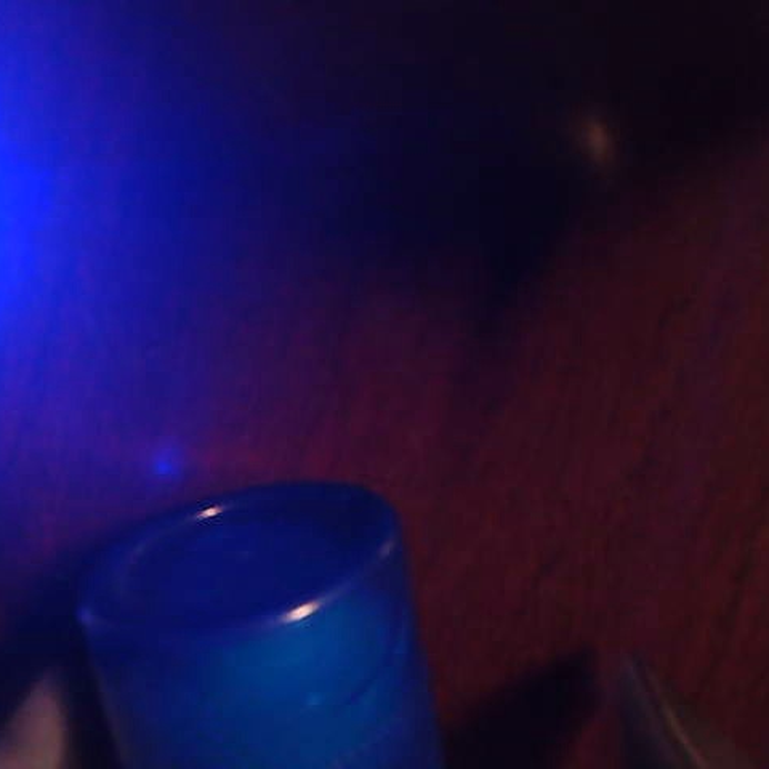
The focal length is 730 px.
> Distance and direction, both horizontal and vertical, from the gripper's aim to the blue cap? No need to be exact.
Left by 1cm, up by 2cm
